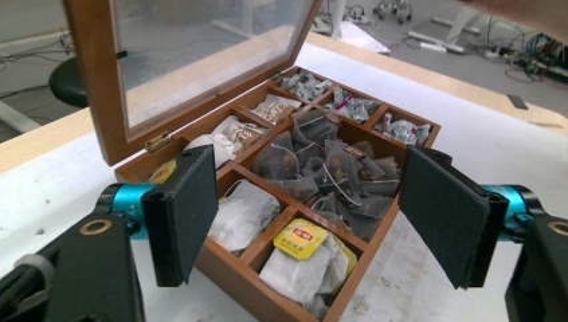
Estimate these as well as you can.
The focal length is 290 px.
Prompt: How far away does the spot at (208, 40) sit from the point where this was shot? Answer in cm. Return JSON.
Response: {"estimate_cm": 22.3}

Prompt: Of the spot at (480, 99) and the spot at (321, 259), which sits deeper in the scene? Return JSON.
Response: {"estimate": "spot at (480, 99)"}

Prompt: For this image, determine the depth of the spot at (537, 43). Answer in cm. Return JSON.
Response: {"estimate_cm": 247.2}

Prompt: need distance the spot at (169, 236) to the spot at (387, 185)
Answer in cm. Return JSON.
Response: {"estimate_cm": 21.7}

